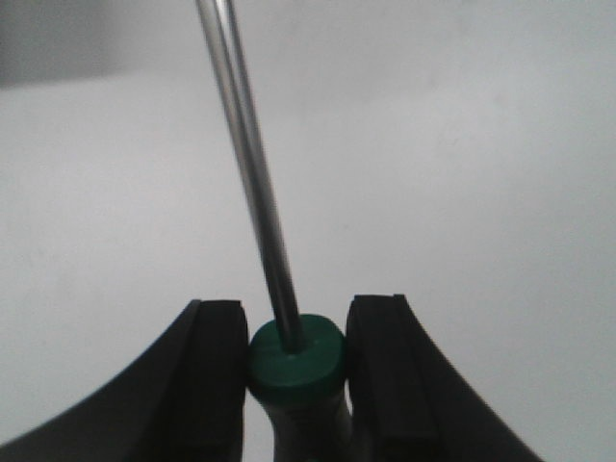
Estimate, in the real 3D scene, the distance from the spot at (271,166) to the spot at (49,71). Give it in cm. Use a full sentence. Going straight from the spot at (271,166) to the spot at (49,71) covers 18 centimeters.
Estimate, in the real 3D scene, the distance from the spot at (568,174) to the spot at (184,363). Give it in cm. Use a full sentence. Going straight from the spot at (568,174) to the spot at (184,363) covers 34 centimeters.
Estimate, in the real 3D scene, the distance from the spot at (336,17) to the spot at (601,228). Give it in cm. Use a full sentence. Going straight from the spot at (336,17) to the spot at (601,228) covers 25 centimeters.
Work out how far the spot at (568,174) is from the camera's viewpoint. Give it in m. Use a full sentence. Along the camera's viewing axis, the spot at (568,174) is 0.34 meters out.
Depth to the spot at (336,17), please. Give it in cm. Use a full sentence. The spot at (336,17) has a depth from the camera of 38 centimeters.
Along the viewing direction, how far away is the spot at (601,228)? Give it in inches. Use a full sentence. The distance from the camera to the spot at (601,228) is 13 inches.
